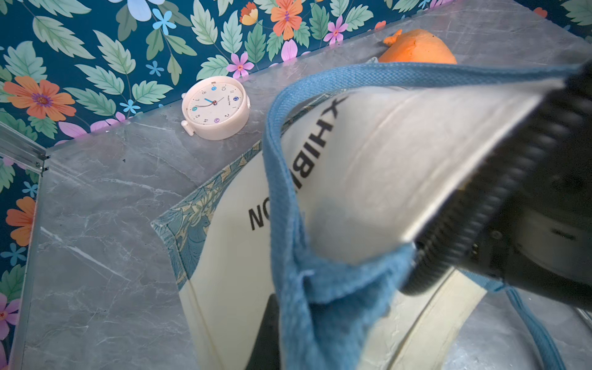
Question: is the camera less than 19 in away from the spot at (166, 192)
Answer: Yes

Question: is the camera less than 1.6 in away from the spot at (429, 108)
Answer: No

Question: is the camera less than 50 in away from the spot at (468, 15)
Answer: Yes

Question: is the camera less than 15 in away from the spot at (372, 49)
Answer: No

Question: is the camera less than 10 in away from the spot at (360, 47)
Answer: No

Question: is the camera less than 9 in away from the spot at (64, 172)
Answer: No

